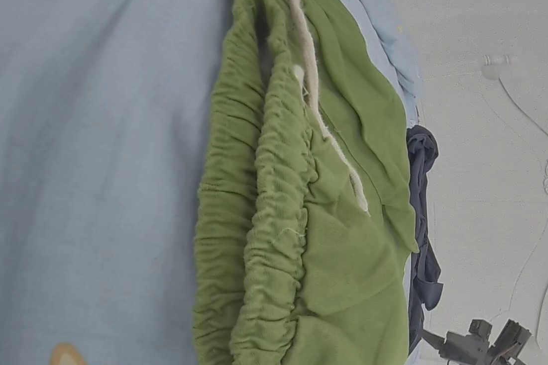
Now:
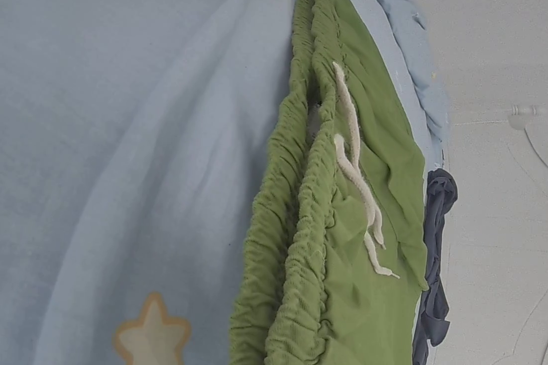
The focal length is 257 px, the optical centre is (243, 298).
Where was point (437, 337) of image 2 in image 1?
[432, 300]
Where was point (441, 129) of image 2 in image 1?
[413, 84]
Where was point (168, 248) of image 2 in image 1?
[69, 282]
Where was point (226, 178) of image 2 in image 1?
[142, 167]
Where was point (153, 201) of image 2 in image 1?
[32, 224]
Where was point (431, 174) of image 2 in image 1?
[409, 131]
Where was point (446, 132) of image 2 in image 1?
[418, 88]
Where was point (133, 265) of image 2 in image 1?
[21, 318]
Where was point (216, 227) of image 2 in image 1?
[136, 236]
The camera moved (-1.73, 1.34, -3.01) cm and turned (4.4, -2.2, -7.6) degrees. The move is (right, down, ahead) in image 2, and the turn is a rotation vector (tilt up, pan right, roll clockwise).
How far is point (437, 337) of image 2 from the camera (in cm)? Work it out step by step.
Same point in image 1: (432, 300)
Lens distortion: too large to triangulate
Estimated depth ≈ 60.0 cm
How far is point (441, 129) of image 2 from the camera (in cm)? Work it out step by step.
Same point in image 1: (413, 84)
Lens distortion: too large to triangulate
Estimated depth ≈ 63.4 cm
